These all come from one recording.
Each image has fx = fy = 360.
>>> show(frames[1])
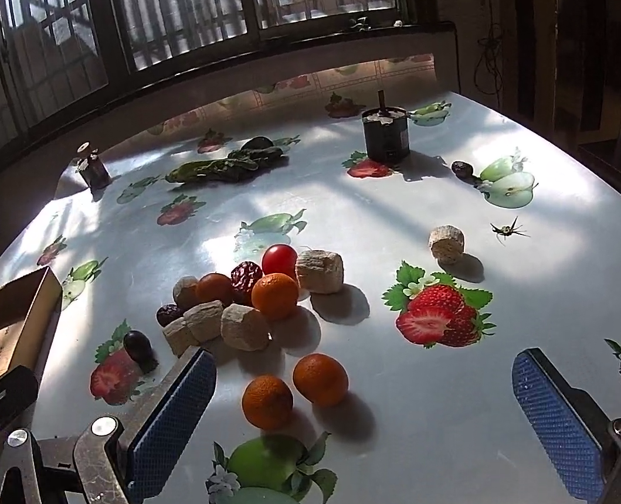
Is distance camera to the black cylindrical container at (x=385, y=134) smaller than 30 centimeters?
No.
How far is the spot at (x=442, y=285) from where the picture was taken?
Approximately 26.3 centimeters.
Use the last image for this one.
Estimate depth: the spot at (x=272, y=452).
Approximately 19.1 centimeters.
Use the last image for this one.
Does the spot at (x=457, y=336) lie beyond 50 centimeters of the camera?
No.
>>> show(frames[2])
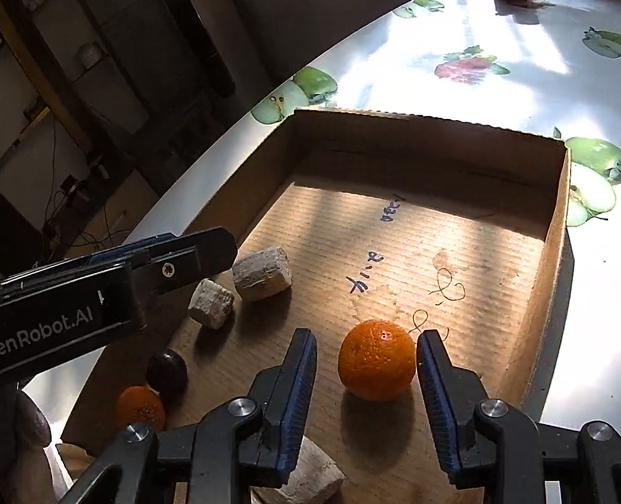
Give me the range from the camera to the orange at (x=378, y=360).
Approximately 13.5 centimeters.
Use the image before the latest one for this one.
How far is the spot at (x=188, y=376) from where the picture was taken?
Approximately 9.7 centimeters.
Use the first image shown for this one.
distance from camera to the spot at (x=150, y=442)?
Approximately 7.2 centimeters.
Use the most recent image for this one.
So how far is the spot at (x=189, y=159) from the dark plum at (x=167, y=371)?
Approximately 161.1 centimeters.
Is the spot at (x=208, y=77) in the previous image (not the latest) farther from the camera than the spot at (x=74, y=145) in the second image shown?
No.
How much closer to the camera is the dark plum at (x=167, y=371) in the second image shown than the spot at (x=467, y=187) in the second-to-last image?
17.0 centimeters.
